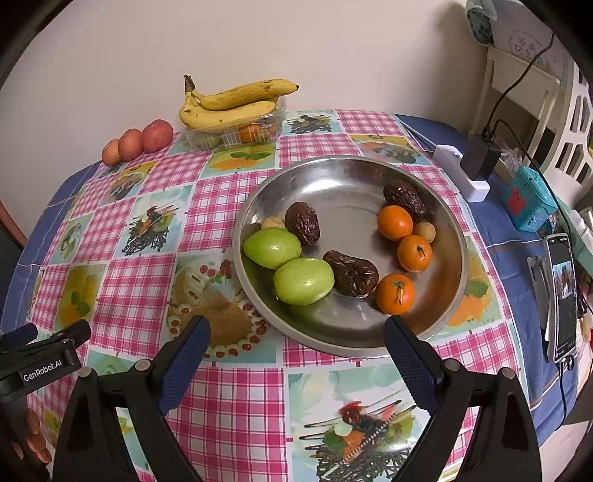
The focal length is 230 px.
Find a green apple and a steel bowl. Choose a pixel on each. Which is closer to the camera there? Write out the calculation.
Green apple: at (303, 280), depth ≈ 17.9 cm
Steel bowl: at (343, 188), depth ≈ 27.7 cm
Compare the depths: 17.9 < 27.7
Answer: green apple
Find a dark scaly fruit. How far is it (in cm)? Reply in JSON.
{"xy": [400, 193], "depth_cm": 22.9}
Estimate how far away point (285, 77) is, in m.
0.379
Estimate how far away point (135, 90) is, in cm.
34.2
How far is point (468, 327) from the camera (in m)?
0.171
